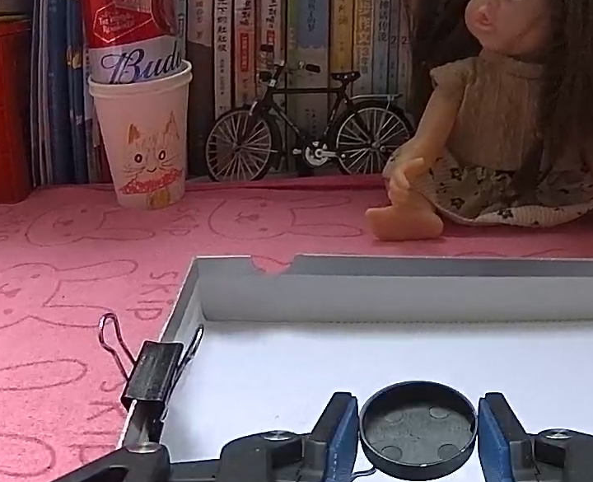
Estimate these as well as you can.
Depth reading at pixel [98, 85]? 402 mm
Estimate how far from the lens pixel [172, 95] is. 414 mm
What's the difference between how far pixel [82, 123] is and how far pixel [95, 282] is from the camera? 132 mm
